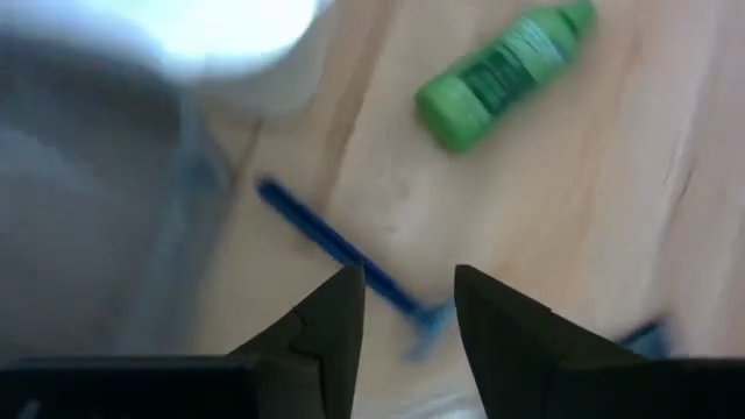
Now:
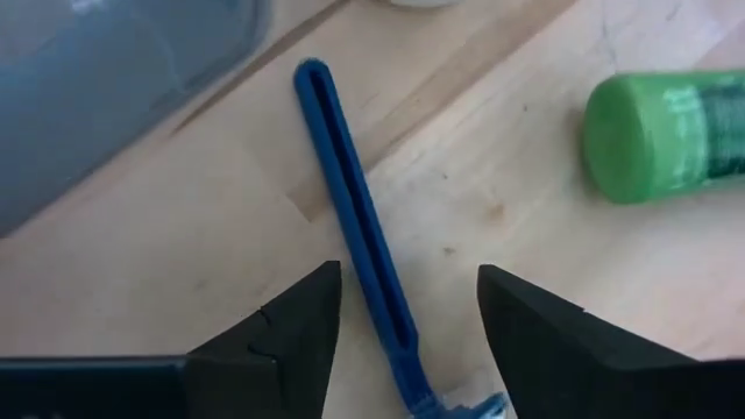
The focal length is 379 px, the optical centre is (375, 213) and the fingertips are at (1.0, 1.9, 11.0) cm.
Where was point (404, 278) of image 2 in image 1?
[373, 254]
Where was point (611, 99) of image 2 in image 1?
[424, 102]
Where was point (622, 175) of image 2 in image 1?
[451, 138]
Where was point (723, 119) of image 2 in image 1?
[481, 84]
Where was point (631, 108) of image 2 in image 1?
[433, 104]
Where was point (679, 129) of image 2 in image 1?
[460, 103]
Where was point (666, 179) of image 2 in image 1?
[470, 132]
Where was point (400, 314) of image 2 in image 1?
[380, 276]
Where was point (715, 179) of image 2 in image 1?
[497, 115]
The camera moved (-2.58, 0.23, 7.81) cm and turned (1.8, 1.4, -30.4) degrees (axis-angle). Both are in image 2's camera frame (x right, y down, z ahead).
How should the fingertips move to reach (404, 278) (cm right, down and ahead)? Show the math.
In image 1: (373, 254)
Lens distortion: small
With the camera's turn undone = (373, 254) rotated by (-1.8, -1.4, 30.4) degrees = (340, 256)
Shift in x = 340 - 404 = -64 px
Pixels from centre = 340 - 375 = -35 px
Depth = (focal length · move right - pixels from centre · move ahead) / shift = (379 · (-2.58) - (-35) · 7.81) / (-64) = (-977.82 - (-273.35)) / (-64) = -704.47 / (-64) = 11.0 cm
Right of the camera = (x - centre x) · depth / focal length = (404 - 375) · 11.0 / 379 = 0.8 cm
Down from the camera = (y - centre y) · depth / focal length = (278 - 213) · 11.0 / 379 = 1.9 cm
From the fingertips = (right, down, depth) - fingertips = (0.8, 1.9, 11.0) - (1.0, 1.9, 11.0) = (-0.2, 0.0, 0.0) cm
Between the fingers? yes
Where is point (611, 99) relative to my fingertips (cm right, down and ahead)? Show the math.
In image 1: (424, 102)
Lens distortion: small
With the camera's turn undone = (424, 102) rotated by (-1.8, -1.4, 30.4) degrees = (460, 152)
Shift in x = 460 - 611 = -151 px
Pixels from centre = 460 - 375 = 85 px
Depth = (focal length · move right - pixels from centre · move ahead) / shift = (379 · (-2.58) - 85 · 7.81) / (-151) = (-977.82 - 663.85) / (-151) = -1641.67 / (-151) = 10.9 cm
Right of the camera = (x - centre x) · depth / focal length = (611 - 375) · 10.9 / 379 = 6.8 cm
Down from the camera = (y - centre y) · depth / focal length = (99 - 213) · 10.9 / 379 = -3.3 cm
From the fingertips = (right, down, depth) - fingertips = (6.8, -3.3, 10.9) - (1.0, 1.9, 11.0) = (5.8, -5.2, -0.1) cm
Between the fingers? no
